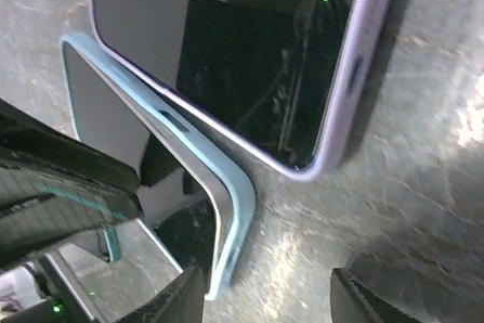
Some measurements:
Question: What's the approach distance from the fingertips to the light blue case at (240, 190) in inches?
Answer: I'd say 1.4 inches.

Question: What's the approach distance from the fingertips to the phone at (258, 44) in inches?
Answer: I'd say 1.7 inches.

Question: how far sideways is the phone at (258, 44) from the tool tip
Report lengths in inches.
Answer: Just about 0.1 inches left.

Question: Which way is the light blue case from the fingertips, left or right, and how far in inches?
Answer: About 0.4 inches left.

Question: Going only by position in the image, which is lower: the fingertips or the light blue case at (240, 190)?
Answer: In the image, the fingertips appear lower than the light blue case at (240, 190).

